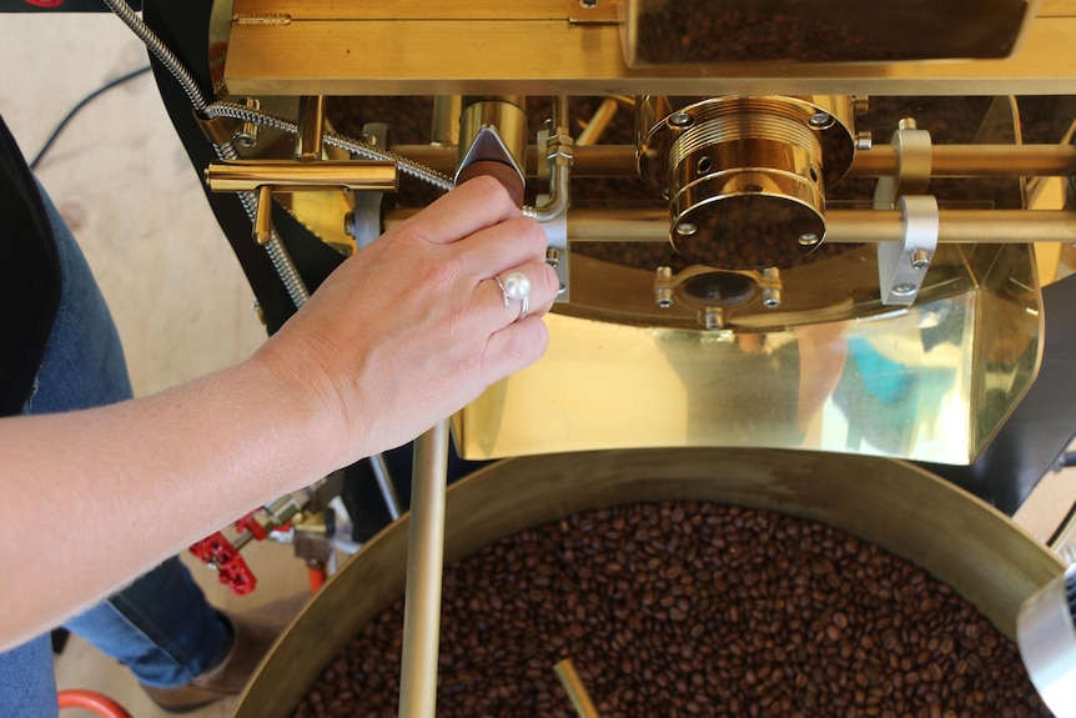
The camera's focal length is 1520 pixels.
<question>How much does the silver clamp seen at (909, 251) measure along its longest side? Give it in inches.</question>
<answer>Best guess, 2.2 inches.</answer>
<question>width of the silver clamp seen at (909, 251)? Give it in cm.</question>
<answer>About 2.6 centimetres, judging by the image.</answer>
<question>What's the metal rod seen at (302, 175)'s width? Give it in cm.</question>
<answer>I'd put it at 1.2 centimetres.</answer>
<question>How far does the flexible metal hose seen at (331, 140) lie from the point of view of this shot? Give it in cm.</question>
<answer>Roughly 69.0 centimetres from the viewpoint.</answer>
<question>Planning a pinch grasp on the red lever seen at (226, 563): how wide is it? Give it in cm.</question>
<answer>I'd say 1.9 centimetres.</answer>
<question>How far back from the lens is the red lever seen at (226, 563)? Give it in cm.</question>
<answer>100.5 centimetres.</answer>
